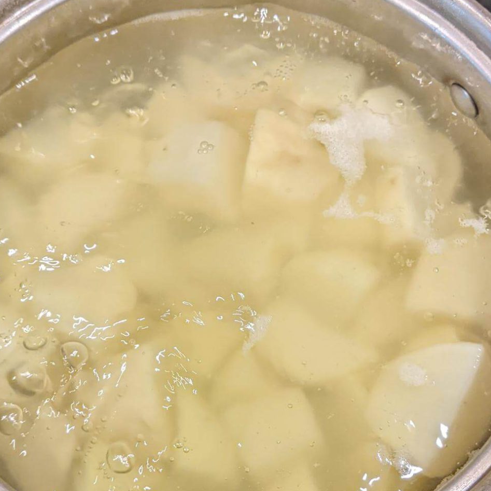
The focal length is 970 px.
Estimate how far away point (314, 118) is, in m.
0.387
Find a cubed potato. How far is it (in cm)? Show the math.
Position in the image: (436, 404)
Opposite edges: (391, 448), (489, 353)
Span in the image = sqrt((489 - 391)^2 + (448 - 353)^2) = 136 px
Physical span ≈ 4.9 cm
Distance from the camera = focal length * physical span / span in the image = 970 * 4.9 / 136 = 34.9 cm
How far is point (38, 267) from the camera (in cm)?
36.7
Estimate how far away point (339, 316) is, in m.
0.364
